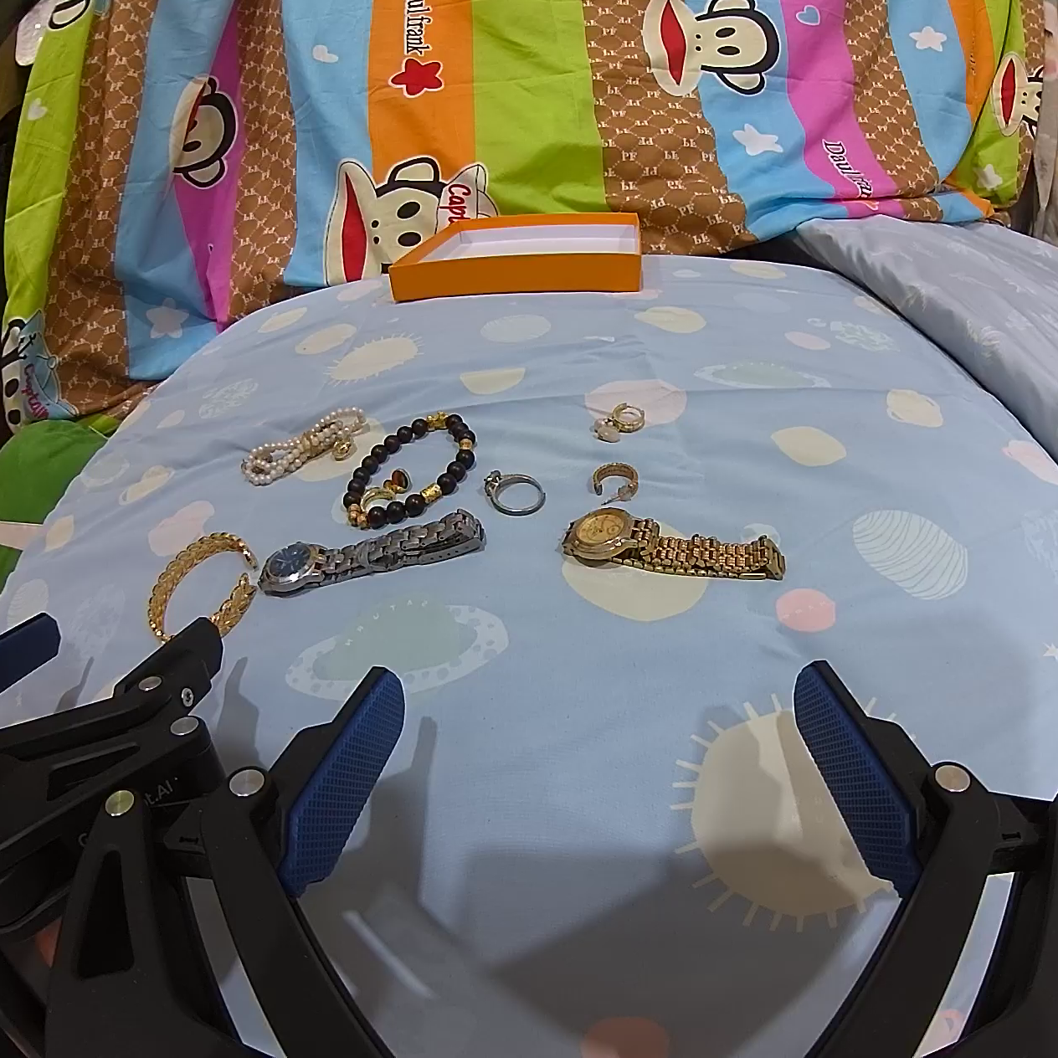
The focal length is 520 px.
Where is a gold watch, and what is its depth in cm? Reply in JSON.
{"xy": [604, 534], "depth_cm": 17.4}
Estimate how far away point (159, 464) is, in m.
0.238
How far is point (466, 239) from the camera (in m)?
0.513
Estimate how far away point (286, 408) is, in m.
0.265
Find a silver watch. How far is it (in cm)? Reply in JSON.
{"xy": [293, 568], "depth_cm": 16.9}
